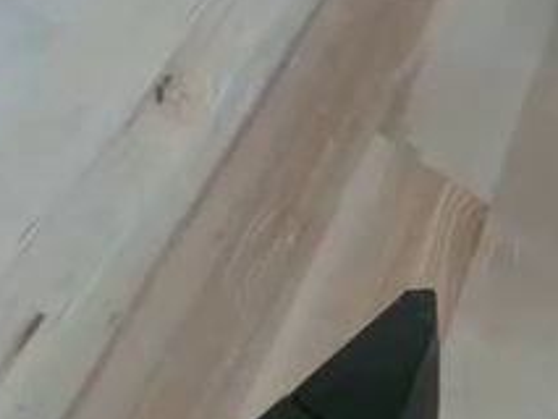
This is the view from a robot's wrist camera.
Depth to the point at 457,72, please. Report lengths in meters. 0.287 m
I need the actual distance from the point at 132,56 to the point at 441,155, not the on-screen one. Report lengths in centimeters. 9.8 cm
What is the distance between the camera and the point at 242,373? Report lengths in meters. 0.214 m
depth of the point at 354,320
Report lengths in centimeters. 23.1 cm
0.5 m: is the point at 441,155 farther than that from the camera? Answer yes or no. no
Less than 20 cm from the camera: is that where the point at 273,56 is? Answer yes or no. no
